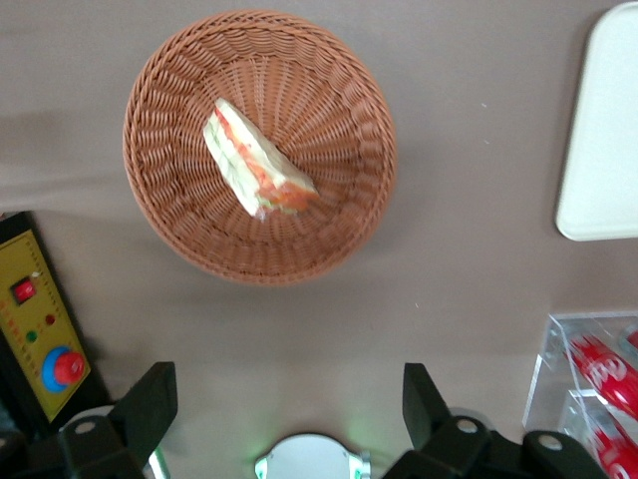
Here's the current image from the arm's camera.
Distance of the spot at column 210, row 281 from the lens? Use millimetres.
536 millimetres

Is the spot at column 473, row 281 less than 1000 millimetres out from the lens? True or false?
true

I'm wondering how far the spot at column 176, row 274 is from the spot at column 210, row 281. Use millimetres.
47 millimetres

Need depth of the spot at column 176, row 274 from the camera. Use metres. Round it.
0.53 metres

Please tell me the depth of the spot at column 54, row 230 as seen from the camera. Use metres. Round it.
0.50 metres

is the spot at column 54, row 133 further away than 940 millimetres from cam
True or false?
false

